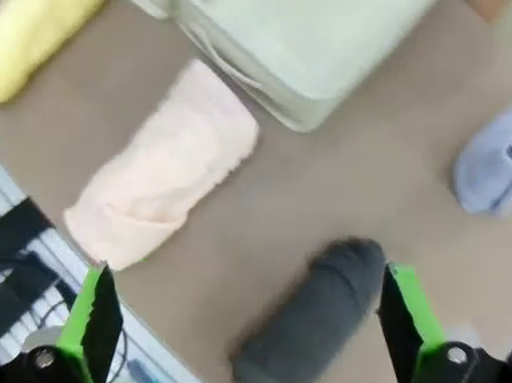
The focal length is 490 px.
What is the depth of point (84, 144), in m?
0.57
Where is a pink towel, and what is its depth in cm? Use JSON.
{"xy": [137, 202], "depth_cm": 47.9}
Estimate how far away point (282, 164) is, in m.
0.57
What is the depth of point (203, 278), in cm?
54.2
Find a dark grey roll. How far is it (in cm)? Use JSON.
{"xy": [294, 348], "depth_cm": 46.3}
